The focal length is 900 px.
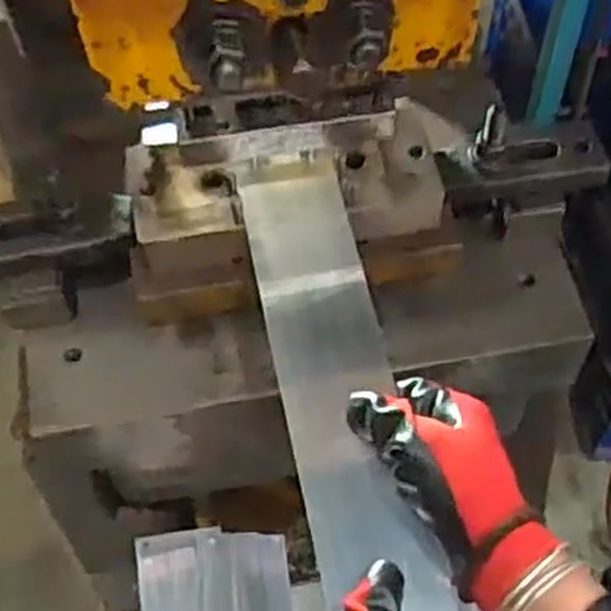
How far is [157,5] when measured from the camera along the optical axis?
1.296 feet

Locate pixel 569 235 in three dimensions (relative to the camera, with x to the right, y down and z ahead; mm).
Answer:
(361, -95, 1233)

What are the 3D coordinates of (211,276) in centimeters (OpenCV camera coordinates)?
(-5.8, -1.7, 58.3)

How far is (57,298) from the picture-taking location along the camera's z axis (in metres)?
0.59

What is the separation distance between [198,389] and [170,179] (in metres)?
0.13

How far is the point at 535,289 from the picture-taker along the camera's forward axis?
61.5cm

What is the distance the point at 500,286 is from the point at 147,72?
29.6 cm

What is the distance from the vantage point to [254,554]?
25.87 inches

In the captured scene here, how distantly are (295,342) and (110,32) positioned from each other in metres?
0.19

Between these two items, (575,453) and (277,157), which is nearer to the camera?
(277,157)

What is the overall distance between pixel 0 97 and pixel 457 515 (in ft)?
2.10

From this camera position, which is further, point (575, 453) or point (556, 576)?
point (575, 453)

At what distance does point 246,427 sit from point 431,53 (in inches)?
12.85

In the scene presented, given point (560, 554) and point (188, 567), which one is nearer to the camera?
point (560, 554)

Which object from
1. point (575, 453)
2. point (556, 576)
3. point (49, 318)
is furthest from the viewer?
point (575, 453)

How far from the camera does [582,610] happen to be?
385 millimetres

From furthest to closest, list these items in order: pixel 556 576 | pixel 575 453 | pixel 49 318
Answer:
pixel 575 453
pixel 49 318
pixel 556 576

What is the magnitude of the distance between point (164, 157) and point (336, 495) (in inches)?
9.95

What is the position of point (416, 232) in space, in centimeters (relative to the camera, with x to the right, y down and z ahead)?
(7.3, -4.6, 59.3)

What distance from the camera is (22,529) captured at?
121.9cm

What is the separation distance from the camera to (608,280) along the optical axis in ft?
3.70

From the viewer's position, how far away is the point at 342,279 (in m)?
0.54

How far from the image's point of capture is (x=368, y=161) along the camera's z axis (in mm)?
593
